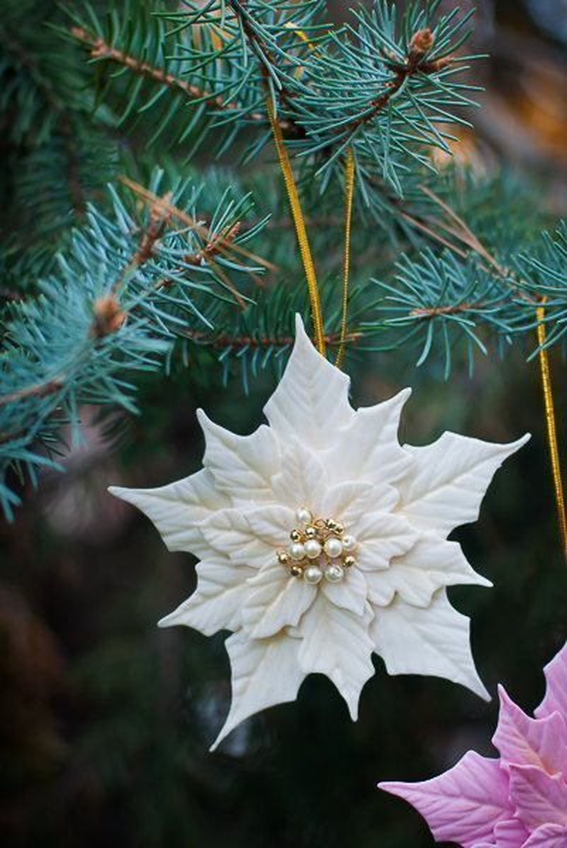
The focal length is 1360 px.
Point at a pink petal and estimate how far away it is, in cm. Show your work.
Pixel: (461, 800)
Edge pixels: (379, 787), (508, 800)
Span in the image = √((508 - 379)² + (800 - 787)²) = 130 px
True span ≈ 3.0 cm
Distance = focal length × true span / span in the image = 1360 × 3.0 / 130 = 31.4 cm
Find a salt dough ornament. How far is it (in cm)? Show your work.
Pixel: (327, 542)
Edge pixels: (297, 317), (357, 715)
Span in the image = √((357 - 297)² + (715 - 317)²) = 402 px
True span ≈ 9.3 cm
Distance = focal length × true span / span in the image = 1360 × 9.3 / 402 = 31.5 cm
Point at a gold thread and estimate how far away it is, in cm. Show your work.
Pixel: (297, 225)
Edge pixels: (269, 95), (323, 355)
Span in the image = √((323 - 269)² + (355 - 95)²) = 266 px
True span ≈ 6.3 cm
Distance = focal length × true span / span in the image = 1360 × 6.3 / 266 = 32.2 cm
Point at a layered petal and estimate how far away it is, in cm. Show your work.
Pixel: (310, 397)
Edge pixels: (297, 315), (313, 450)
Span in the image = √((313 - 297)² + (450 - 315)²) = 136 px
True span ≈ 3.1 cm
Distance = focal length × true span / span in the image = 1360 × 3.1 / 136 = 31.0 cm
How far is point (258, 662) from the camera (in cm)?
31.5
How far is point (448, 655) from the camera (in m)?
0.31
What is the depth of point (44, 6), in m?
0.41
